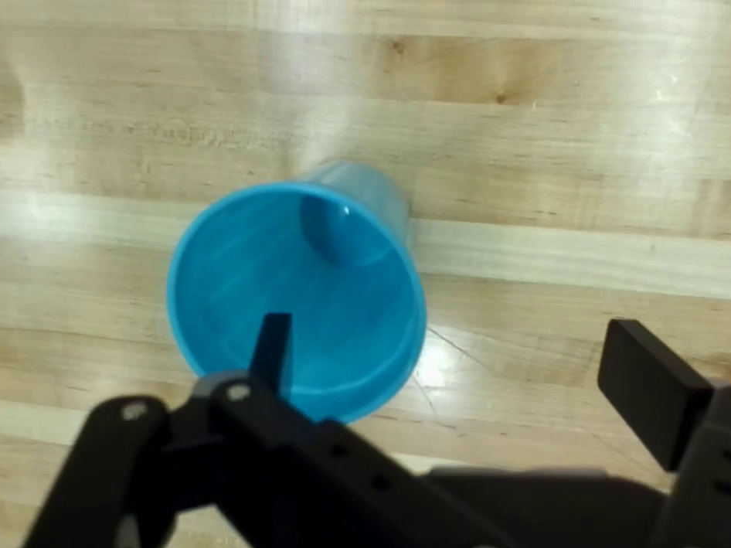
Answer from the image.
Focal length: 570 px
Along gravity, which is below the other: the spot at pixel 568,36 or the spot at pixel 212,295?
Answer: The spot at pixel 568,36.
